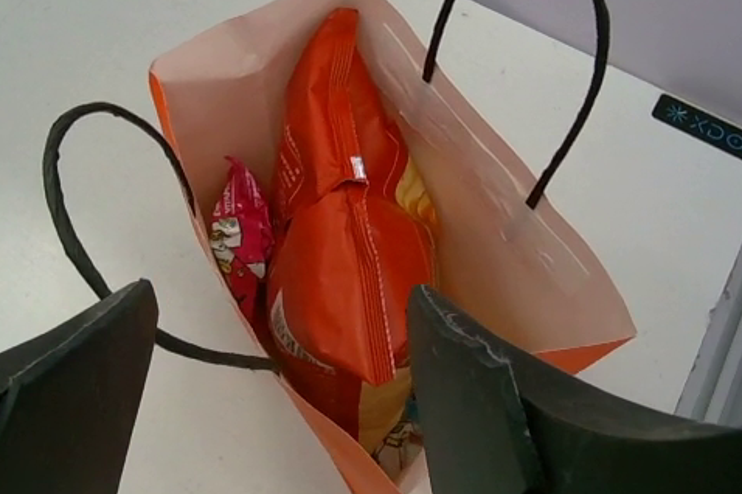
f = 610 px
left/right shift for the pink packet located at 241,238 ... left 29 mm
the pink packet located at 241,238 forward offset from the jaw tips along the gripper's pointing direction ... 121 mm
